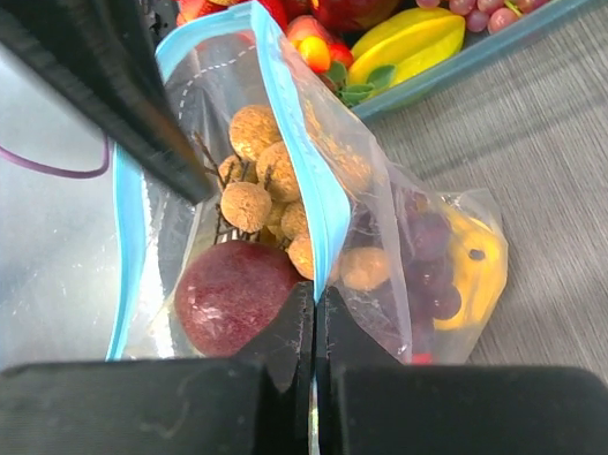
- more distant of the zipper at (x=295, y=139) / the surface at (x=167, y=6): surface at (x=167, y=6)
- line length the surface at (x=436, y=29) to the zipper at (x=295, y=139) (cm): 23.9
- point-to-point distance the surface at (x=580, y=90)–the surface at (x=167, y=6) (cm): 43.5
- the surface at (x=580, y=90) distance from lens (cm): 30.6
